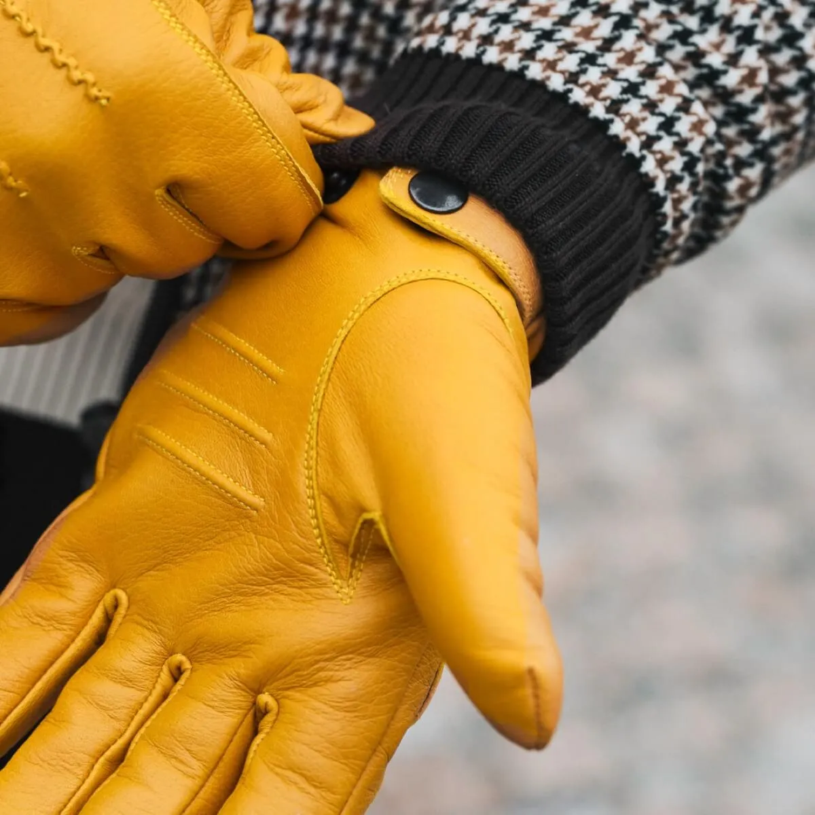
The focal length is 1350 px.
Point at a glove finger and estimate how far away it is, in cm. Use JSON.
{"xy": [453, 489], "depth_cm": 31.3}
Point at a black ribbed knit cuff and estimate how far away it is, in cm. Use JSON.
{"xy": [521, 179], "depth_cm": 35.2}
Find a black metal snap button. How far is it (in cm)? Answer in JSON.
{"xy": [437, 193], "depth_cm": 35.4}
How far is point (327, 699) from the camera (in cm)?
34.1
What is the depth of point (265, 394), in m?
0.35
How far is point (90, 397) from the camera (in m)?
0.48
